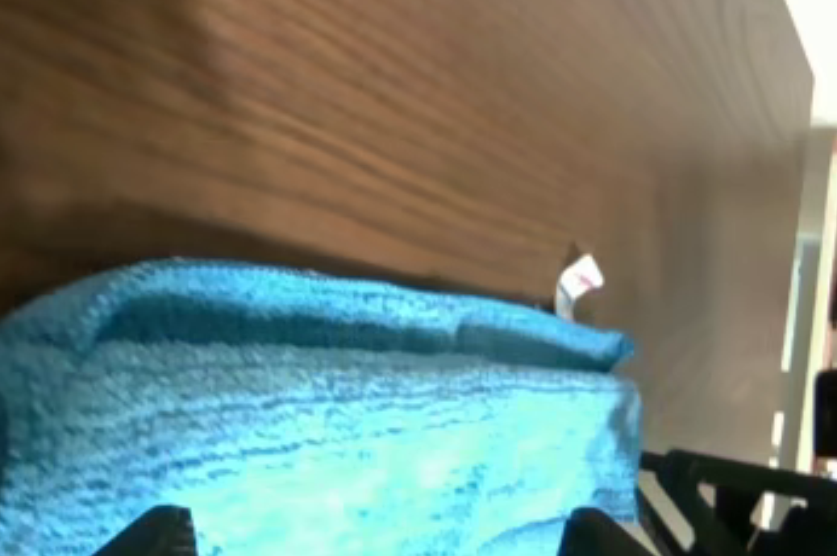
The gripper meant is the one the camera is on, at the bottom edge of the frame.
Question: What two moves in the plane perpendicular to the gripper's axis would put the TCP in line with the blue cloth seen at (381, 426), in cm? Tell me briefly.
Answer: You'd move 0.4 centimetres to the right and 4.1 centimetres down.

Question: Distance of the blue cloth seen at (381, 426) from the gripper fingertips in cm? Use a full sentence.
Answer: The distance from the fingertips to the blue cloth seen at (381, 426) is 8.6 centimetres.

